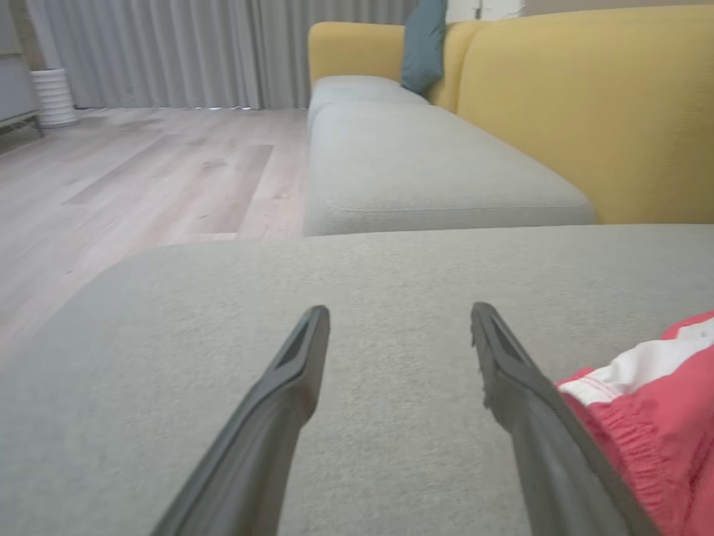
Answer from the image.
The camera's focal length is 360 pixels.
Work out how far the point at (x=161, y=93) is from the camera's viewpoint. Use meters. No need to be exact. 3.44 meters.
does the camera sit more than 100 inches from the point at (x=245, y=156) no
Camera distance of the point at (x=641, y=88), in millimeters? I'd estimate 603 millimeters.
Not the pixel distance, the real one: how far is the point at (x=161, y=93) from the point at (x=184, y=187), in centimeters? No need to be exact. Roughly 233 centimeters in a straight line.
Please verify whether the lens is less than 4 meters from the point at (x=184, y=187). yes
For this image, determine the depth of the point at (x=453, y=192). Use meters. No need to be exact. It's about 0.66 meters away.
